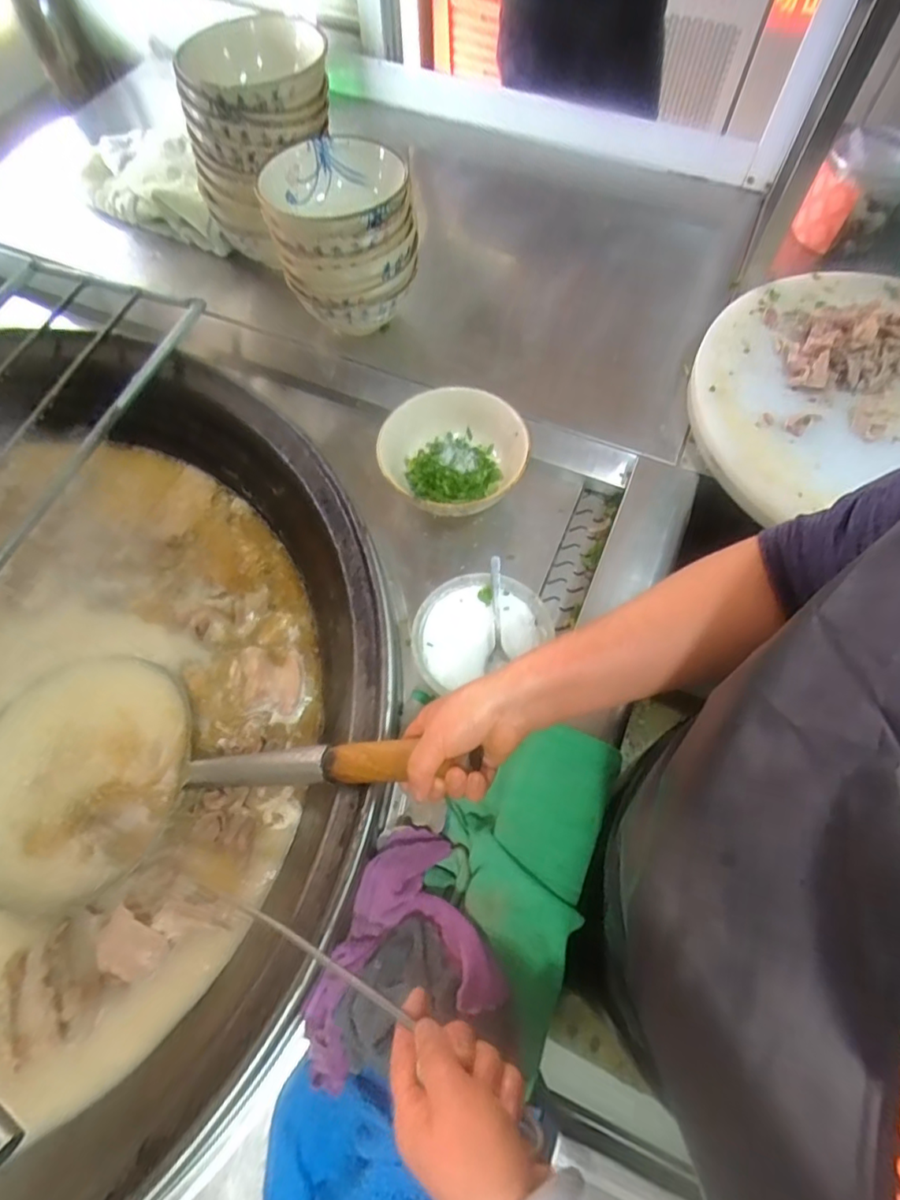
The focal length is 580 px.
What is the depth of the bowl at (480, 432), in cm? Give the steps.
Endpoints: (375, 451), (529, 451)
Real size ≈ 17.8 cm
Apparent size = 529 - 375 = 154 px
Distance = focal length · real size / apparent size = 580 · 17.8 / 154 = 67.0 cm
